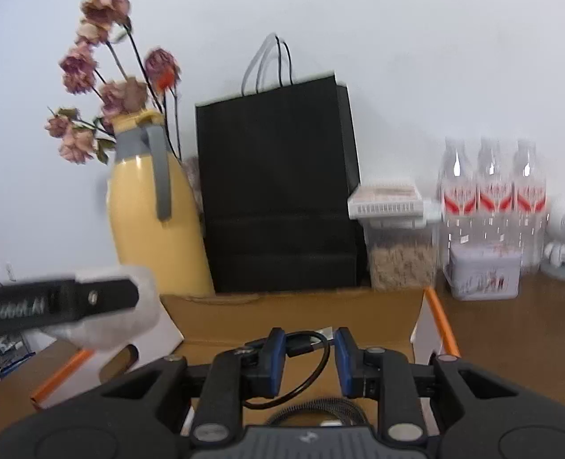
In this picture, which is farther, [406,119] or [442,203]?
[406,119]

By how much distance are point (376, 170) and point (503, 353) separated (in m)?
0.367

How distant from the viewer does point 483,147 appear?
1.496 feet

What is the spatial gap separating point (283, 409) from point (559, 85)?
652mm

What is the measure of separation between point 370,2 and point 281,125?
295 millimetres

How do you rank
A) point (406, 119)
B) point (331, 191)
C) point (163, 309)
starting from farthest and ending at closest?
point (406, 119) > point (331, 191) > point (163, 309)

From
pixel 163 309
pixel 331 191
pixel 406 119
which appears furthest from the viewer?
pixel 406 119

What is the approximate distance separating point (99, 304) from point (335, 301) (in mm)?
253

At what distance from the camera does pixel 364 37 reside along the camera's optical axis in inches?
19.57

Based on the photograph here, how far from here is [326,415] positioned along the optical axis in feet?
0.808

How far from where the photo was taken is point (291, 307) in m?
0.355

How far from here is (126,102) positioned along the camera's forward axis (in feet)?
1.507

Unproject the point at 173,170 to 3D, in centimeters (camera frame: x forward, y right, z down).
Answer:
(45.1, -15.7, -8.5)

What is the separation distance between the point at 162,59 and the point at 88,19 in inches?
5.66

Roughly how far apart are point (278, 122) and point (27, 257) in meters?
1.253

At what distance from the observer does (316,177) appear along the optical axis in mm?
473

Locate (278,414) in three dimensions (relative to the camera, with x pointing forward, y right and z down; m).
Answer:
(0.248, -0.005, 0.156)

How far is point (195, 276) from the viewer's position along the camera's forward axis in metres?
0.475

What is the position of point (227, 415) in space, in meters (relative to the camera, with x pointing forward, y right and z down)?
(0.060, -0.012, 0.038)

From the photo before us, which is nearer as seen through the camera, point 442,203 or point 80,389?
point 80,389

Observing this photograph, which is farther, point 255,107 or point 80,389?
point 255,107

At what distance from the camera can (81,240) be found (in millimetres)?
889

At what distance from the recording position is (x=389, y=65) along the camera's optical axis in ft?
1.628
